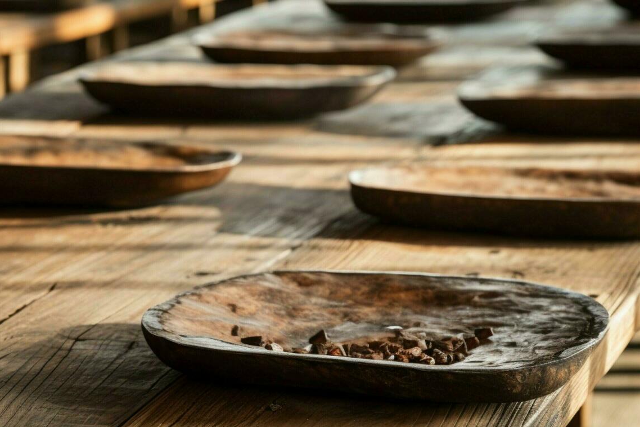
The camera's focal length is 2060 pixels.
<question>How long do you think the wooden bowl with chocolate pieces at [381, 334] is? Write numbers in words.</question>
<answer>One foot</answer>
